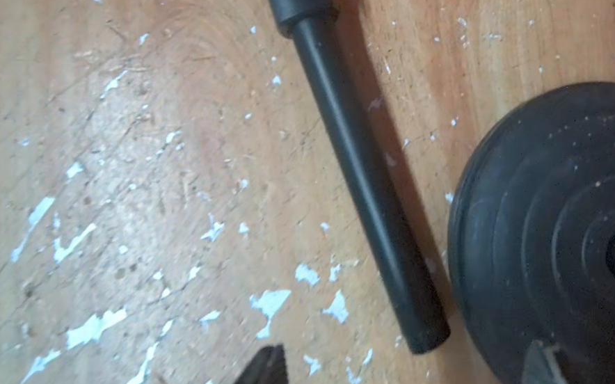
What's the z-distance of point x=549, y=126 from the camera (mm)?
About 148 mm
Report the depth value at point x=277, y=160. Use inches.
About 7 in
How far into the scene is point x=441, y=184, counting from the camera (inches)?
About 7 in
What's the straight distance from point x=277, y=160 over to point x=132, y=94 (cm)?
About 6 cm
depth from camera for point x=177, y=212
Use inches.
About 7 in
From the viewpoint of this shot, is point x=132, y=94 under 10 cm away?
No
